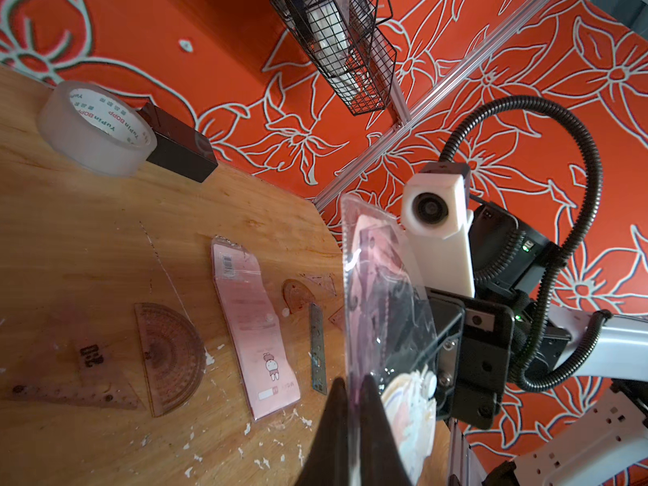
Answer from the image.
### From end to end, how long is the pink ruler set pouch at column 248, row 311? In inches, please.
about 8.7 inches

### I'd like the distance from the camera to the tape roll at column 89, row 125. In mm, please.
about 287 millimetres

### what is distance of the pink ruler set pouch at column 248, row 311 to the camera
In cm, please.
about 36.6 centimetres

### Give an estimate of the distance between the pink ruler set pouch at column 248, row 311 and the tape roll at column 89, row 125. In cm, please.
about 25.9 centimetres

